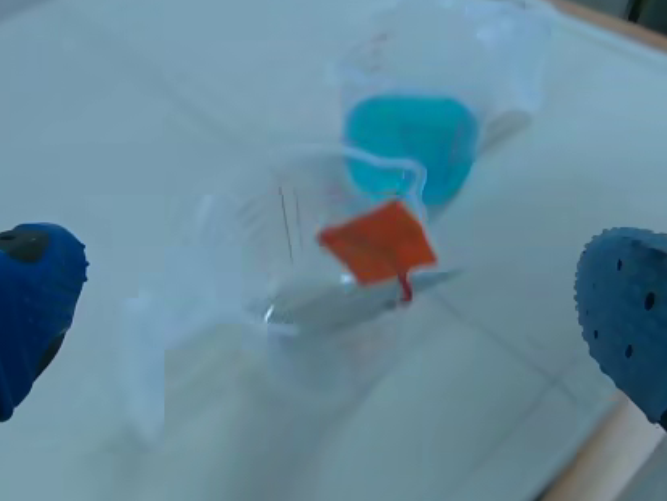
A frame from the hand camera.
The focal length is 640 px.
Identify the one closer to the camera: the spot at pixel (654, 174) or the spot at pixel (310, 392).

spot at pixel (310, 392)

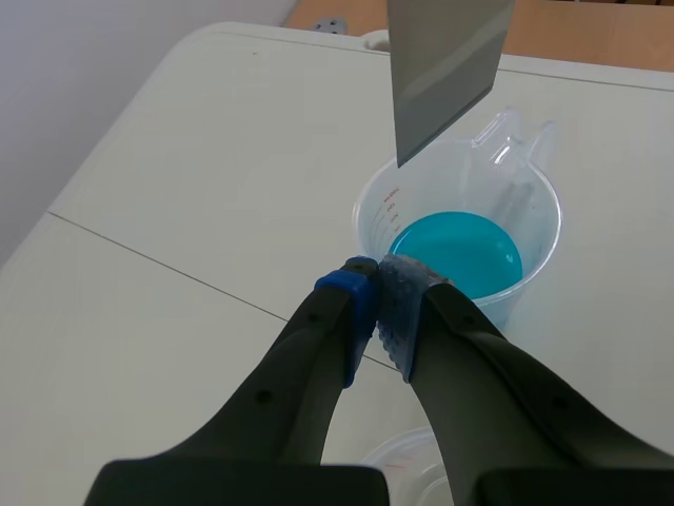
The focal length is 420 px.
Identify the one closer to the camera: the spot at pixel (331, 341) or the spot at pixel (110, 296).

spot at pixel (331, 341)

